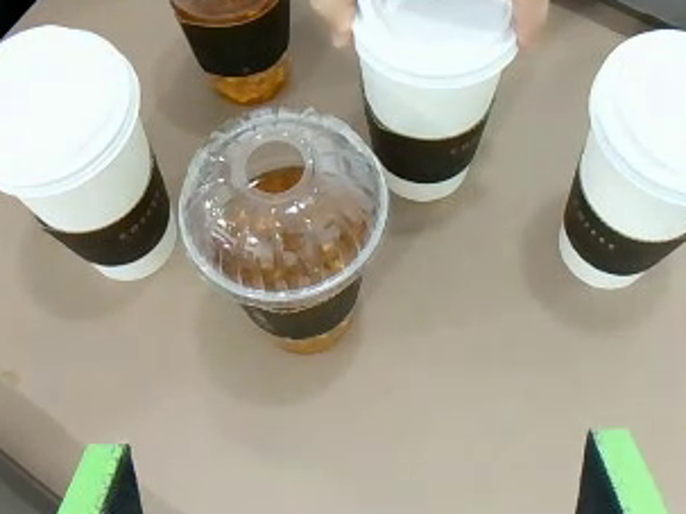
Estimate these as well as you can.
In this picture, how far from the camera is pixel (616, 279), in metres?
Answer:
0.476 metres
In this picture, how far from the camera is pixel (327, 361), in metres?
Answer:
0.483 metres
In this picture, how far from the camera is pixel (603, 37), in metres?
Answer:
0.562 metres
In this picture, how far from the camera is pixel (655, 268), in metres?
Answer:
0.496 metres
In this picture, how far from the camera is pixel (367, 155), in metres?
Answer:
0.360 metres
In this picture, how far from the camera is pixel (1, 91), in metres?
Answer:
0.363 metres
